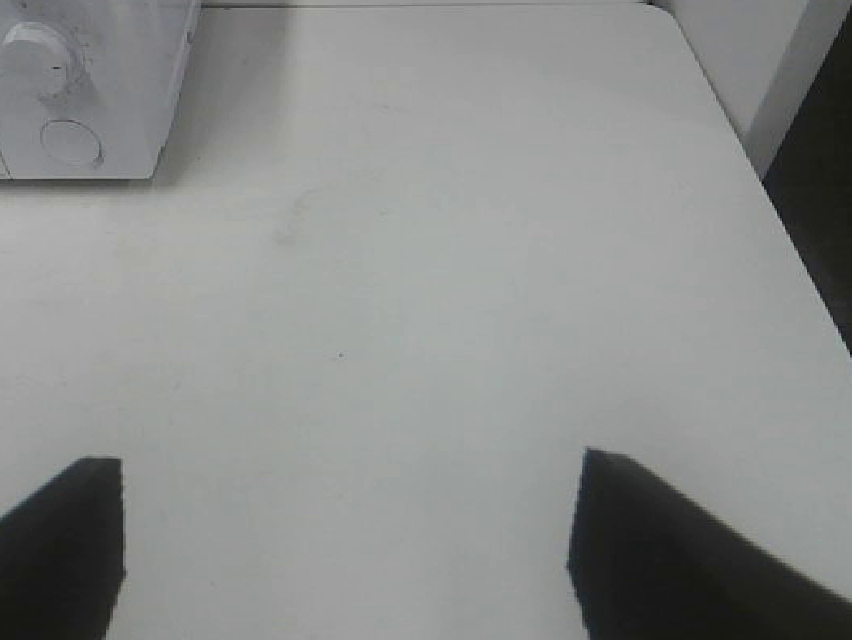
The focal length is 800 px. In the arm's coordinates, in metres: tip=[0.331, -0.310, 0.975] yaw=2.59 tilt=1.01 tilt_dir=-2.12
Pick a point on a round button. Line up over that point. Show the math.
Round button: pixel (69, 143)
Where the gripper would land: below the image
Error right in the image ≈ -0.166 m
Error up in the image ≈ 0.332 m
Image right, in the arm's axes = (cos(yaw), sin(yaw)) = (cos(2.59), sin(2.59)) = (-0.852, 0.524)
Image up, in the arm's axes = (-sin(yaw), cos(yaw)) = (-0.524, -0.852)
Move = error right · image right + error up · image up = -0.166 · (-0.852, 0.524) + 0.332 · (-0.524, -0.852) = (-0.033, -0.370) m
Goal = tip + move = (0.331, -0.310) + (-0.033, -0.370) = (0.298, -0.680) m
Distance to move = √((-0.033)² + (-0.370)²) = 0.371 m
Lined up before the move (within 0.02 m)? 0.371 ≥ 0.02, so no
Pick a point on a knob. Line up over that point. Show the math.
Knob: pixel (37, 56)
Where the gripper would land: below the image
Error right in the image ≈ -0.162 m
Error up in the image ≈ 0.321 m
Image right, in the arm's axes = (cos(yaw), sin(yaw)) = (cos(2.59), sin(2.59)) = (-0.852, 0.524)
Image up, in the arm's axes = (-sin(yaw), cos(yaw)) = (-0.524, -0.852)
Move = error right · image right + error up · image up = -0.162 · (-0.852, 0.524) + 0.321 · (-0.524, -0.852) = (-0.030, -0.358) m
Goal = tip + move = (0.331, -0.310) + (-0.030, -0.358) = (0.301, -0.668) m
Distance to move = √((-0.030)² + (-0.358)²) = 0.359 m
Lined up before the move (within 0.02 m)? 0.359 ≥ 0.02, so no
